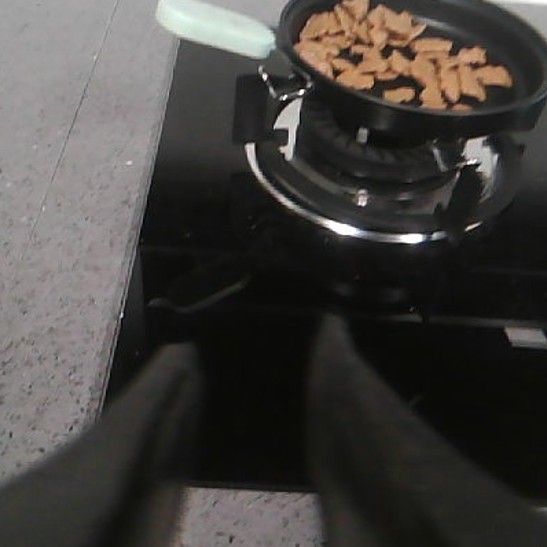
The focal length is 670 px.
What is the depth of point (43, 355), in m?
0.329
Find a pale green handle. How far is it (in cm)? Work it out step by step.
Location: (206, 24)
Opposite edges: (157, 8), (273, 45)
Size in the image = √((273 − 157)² + (45 − 8)²) = 122 px
Actual size ≈ 6.3 cm
Distance = focal length × actual size ÷ size in the image = 670 × 6.3 ÷ 122 = 34.6 cm
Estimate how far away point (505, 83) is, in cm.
41.5
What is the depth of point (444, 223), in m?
0.392
